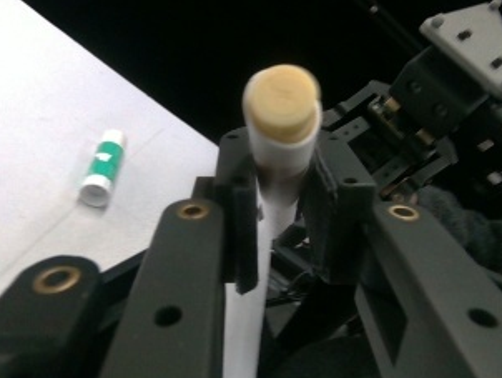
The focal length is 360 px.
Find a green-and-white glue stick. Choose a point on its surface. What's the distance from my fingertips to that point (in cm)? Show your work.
Where the fingertips would meet: pixel (270, 177), depth ≈ 10.8 cm
Green-and-white glue stick: pixel (98, 182), depth ≈ 30.6 cm
Forward = object depth - fingertip depth = 30.6 - 10.8 = 19.8 cm
Right of the fingertips ≈ -13.7 cm
Down from the fingertips ≈ -0.5 cm
Distance = √(forward² + right² + down²) = √(19.8² + (-13.7)² + (-0.5)²) = 24.1 cm
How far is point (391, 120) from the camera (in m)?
0.223
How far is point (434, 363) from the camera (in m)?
0.053
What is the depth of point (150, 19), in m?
0.920
